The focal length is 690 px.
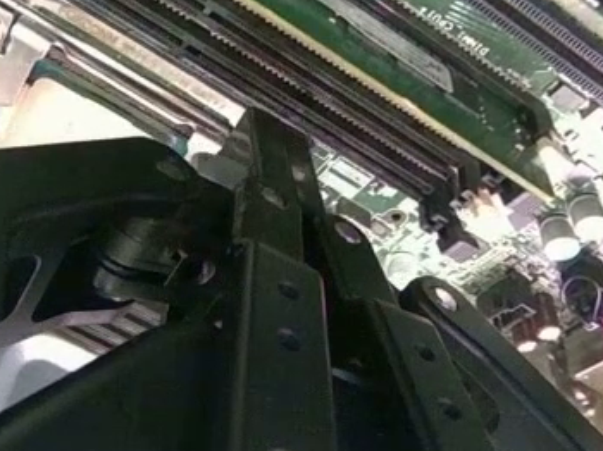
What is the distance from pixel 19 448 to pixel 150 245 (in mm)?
51

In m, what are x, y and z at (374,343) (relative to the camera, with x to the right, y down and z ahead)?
(0.010, 0.017, 0.100)

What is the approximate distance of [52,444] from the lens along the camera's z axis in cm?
6.5

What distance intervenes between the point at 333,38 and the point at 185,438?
77mm

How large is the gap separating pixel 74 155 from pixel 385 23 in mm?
70

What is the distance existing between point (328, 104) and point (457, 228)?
4.3 cm

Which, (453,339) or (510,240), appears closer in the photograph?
(453,339)

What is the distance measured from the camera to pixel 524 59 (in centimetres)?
15.4

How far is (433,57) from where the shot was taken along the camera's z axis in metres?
0.14

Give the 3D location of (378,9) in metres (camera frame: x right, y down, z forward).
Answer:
(0.016, -0.044, 0.140)

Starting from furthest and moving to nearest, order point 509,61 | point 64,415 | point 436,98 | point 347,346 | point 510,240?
point 510,240 > point 509,61 > point 436,98 > point 347,346 > point 64,415

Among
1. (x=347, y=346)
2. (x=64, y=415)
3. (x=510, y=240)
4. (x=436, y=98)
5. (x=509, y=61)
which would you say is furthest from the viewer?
(x=510, y=240)

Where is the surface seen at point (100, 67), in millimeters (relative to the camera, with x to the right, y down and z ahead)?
(-48, -38, 159)

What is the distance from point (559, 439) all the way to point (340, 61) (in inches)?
2.69

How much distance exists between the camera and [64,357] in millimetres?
248

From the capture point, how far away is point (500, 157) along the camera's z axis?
0.13m

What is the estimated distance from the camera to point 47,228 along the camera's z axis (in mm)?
90

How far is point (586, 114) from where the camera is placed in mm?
161

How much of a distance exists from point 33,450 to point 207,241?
0.06 m

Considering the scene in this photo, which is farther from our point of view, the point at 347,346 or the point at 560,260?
the point at 560,260

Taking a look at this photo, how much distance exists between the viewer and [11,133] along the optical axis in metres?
0.17

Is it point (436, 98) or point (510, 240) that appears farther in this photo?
point (510, 240)

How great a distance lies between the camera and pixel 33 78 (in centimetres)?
15.9
